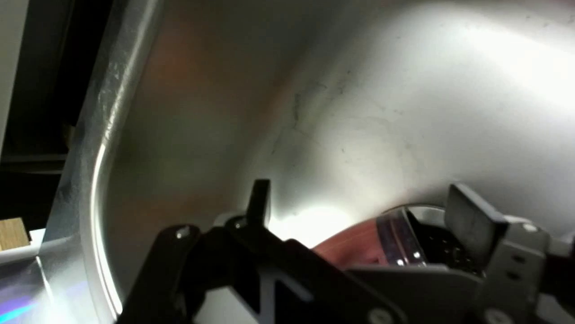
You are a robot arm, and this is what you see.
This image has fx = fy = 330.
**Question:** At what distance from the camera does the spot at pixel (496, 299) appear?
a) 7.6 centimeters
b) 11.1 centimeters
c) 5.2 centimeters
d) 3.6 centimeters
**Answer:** a

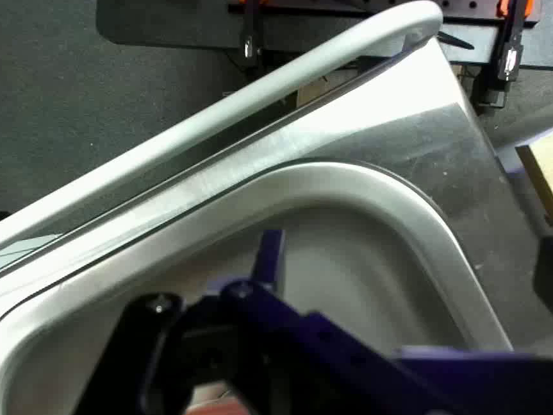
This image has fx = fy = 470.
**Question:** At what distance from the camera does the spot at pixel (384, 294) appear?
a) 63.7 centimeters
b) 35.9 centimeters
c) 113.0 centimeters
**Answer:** b

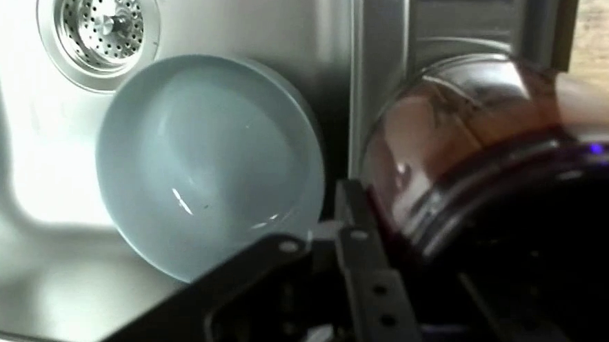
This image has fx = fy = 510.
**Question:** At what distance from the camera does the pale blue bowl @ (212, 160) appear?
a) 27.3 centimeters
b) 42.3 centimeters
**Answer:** b

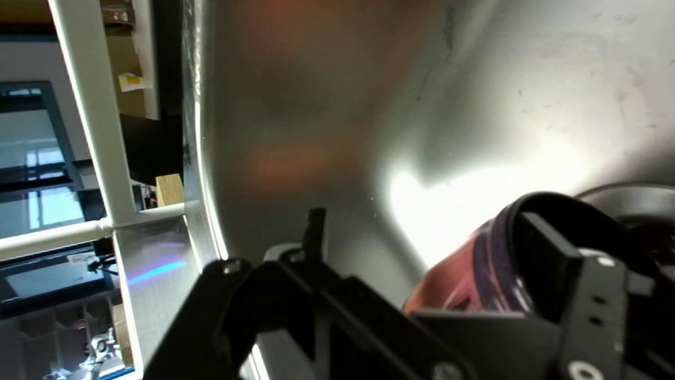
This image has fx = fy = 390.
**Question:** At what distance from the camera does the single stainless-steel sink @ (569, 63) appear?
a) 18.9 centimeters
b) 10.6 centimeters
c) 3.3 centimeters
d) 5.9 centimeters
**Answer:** a

